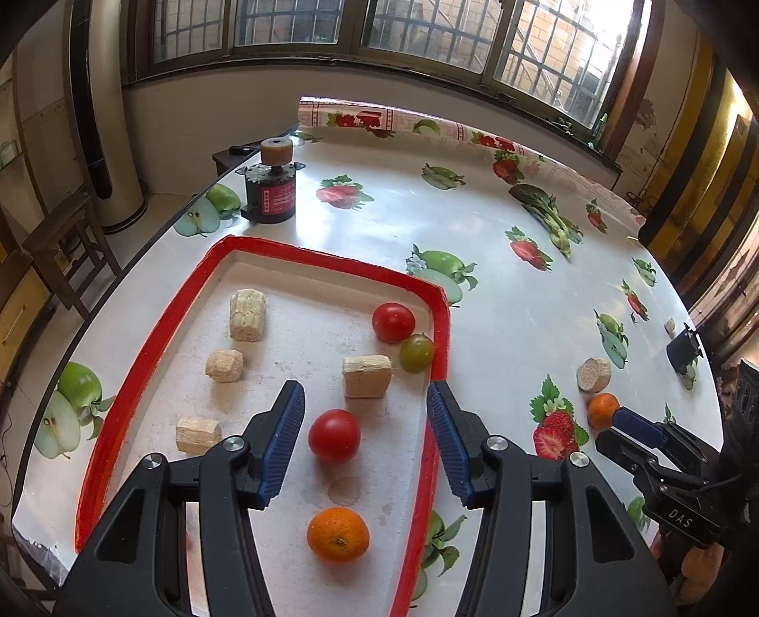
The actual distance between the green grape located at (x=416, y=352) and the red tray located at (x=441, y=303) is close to 5 cm.
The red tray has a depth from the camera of 23 cm.
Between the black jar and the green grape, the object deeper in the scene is the black jar.
